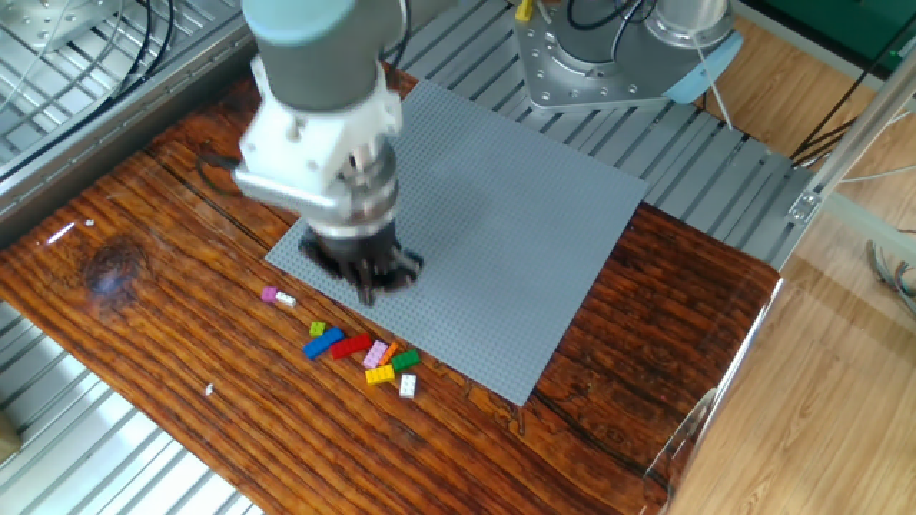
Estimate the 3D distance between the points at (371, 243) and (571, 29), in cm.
55.6
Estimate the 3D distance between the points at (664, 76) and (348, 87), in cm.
58.7
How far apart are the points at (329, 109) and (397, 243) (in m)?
0.201
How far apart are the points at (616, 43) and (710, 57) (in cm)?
13.2
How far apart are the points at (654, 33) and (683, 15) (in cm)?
5.3
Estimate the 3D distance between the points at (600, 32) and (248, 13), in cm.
64.5
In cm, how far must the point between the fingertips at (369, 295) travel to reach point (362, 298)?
1.5
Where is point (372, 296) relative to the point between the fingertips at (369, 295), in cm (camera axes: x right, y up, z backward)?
0.5, -0.1, 1.4
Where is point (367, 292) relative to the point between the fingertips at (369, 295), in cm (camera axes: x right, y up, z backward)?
0.1, 0.5, 2.7
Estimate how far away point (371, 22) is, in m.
0.415
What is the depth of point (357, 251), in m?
0.578
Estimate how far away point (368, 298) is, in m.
0.695
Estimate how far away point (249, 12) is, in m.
0.392
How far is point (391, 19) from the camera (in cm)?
42.5
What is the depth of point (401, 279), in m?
0.635
